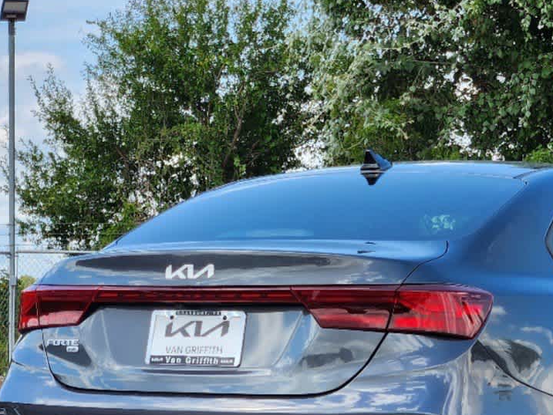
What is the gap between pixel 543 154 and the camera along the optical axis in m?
23.9

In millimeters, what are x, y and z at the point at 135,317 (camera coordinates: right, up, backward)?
(-469, -367, -5372)

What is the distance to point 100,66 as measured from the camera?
151ft

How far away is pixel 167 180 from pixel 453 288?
40713mm

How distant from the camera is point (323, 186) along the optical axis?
6214 millimetres

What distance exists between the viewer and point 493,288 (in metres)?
5.19

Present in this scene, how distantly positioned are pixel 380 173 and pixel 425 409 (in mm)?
1523

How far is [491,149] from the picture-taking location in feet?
82.5

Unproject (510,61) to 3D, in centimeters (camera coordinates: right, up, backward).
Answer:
(354, 221, -2413)

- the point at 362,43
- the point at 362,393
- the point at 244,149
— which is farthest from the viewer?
the point at 244,149

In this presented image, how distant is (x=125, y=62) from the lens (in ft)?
149

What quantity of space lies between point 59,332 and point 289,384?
3.11 ft

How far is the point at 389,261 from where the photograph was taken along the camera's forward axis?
16.8 feet

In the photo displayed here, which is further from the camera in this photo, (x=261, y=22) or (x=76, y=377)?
(x=261, y=22)

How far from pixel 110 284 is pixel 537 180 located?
1671 mm

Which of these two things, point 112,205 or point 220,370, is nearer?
point 220,370

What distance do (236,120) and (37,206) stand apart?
622 centimetres

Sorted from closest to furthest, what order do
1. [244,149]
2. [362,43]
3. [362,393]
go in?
[362,393]
[362,43]
[244,149]

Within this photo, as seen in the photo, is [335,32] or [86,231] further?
[86,231]

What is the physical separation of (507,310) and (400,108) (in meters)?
19.9

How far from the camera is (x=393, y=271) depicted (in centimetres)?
506

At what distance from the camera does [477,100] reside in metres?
24.7

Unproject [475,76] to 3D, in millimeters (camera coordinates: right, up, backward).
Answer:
(3101, 2042, -24940)
